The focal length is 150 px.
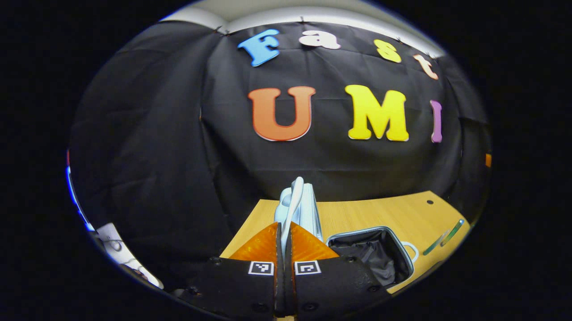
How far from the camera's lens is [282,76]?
1.828ft

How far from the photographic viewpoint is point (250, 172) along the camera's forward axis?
667 mm

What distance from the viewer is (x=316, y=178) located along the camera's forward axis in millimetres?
633

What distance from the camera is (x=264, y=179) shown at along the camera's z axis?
667 millimetres

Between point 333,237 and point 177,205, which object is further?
point 177,205

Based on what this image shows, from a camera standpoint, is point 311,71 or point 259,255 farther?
point 311,71

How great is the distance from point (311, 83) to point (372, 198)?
0.702 metres

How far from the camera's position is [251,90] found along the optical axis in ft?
1.932

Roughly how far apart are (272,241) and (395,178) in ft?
2.459

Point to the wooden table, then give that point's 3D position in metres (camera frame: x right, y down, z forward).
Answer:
(357, 214), at (0.303, 0.238, 0.509)

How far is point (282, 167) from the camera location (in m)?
0.642

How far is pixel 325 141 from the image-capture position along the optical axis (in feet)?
1.948

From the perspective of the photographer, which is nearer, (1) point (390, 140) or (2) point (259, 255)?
(2) point (259, 255)

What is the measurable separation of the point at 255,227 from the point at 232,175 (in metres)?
0.341

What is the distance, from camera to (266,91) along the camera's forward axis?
1.909 ft

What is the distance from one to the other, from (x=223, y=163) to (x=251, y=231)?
410 mm

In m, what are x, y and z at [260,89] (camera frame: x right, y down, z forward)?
(-0.115, -0.401, 0.583)

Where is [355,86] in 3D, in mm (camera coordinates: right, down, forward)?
(322, -409, 510)
